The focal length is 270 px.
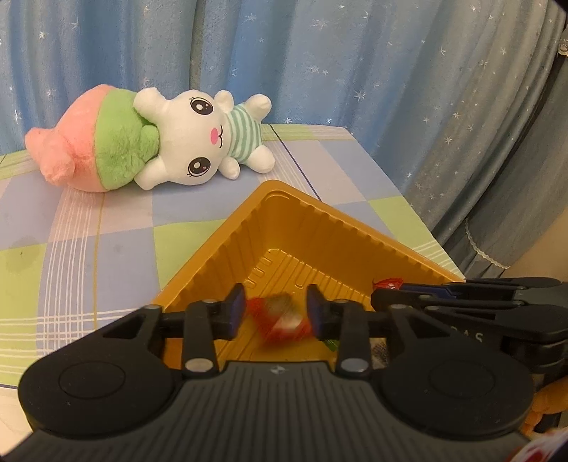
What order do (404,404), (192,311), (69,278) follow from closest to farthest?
1. (404,404)
2. (192,311)
3. (69,278)

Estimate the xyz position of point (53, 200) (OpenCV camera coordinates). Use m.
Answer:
(-0.315, -0.035, 0.272)

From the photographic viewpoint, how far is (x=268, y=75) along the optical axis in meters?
0.508

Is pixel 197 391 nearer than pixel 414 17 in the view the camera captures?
Yes

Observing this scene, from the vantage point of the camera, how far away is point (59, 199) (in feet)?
0.906

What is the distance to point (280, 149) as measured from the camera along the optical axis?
435 mm

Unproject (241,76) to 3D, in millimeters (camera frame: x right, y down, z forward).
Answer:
(-77, -322, 509)

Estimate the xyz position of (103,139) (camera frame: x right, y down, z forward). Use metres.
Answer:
(-0.187, -0.093, 0.230)

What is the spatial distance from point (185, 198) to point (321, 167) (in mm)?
219

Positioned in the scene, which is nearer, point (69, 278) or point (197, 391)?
point (197, 391)

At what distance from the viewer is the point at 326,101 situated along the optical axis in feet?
1.747

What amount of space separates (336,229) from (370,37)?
0.546 metres

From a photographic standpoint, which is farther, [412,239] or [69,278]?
[412,239]

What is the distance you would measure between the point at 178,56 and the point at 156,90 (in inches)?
6.48

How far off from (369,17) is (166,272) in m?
0.560

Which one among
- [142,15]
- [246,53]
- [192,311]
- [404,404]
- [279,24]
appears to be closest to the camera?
[404,404]

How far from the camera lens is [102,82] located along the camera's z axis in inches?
15.96

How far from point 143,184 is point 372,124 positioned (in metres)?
0.652

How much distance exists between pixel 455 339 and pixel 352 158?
433 mm

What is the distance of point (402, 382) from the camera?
50mm

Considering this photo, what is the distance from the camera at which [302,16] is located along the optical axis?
38.9cm

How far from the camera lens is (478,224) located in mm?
971

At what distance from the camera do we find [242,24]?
1.379ft
